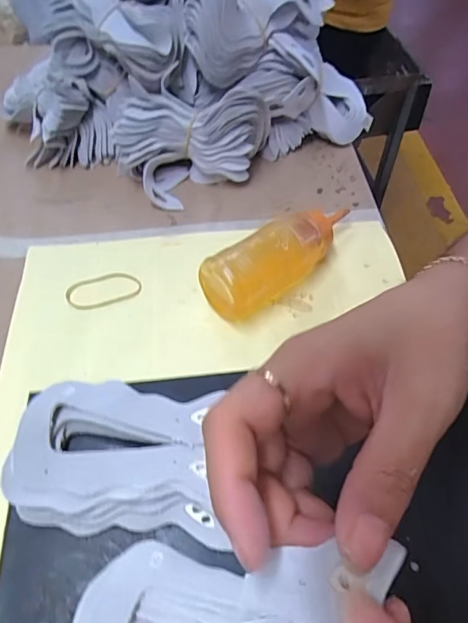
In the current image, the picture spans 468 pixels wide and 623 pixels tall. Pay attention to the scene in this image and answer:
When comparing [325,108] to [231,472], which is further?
[325,108]

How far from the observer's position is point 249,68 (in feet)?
1.462

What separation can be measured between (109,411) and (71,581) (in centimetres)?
9.0

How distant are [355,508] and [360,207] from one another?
349 millimetres

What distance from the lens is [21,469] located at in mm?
263

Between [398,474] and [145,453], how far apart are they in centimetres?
16.4

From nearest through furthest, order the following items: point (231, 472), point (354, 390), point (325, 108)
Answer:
1. point (231, 472)
2. point (354, 390)
3. point (325, 108)

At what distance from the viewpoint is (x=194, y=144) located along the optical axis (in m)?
0.437

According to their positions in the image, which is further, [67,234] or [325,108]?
[325,108]

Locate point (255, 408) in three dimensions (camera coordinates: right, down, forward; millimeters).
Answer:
(7, 31, 152)

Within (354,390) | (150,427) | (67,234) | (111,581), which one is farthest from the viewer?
(67,234)

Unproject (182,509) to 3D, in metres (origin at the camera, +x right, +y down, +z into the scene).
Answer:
(-0.029, 0.110, 0.266)

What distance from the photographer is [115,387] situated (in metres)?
0.297

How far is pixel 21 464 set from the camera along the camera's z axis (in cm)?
26.5

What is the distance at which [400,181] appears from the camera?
1.497m

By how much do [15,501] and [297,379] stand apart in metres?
0.184

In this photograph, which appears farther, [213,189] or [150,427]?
[213,189]

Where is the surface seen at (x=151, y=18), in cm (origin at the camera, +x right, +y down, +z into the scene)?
(-7.2, -25.5, 41.6)

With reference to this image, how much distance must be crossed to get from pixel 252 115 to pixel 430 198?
1.267 m

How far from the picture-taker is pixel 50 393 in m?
0.294

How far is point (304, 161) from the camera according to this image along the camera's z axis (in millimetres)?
487

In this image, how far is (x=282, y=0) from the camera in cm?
41.2

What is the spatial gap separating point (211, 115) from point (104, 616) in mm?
375
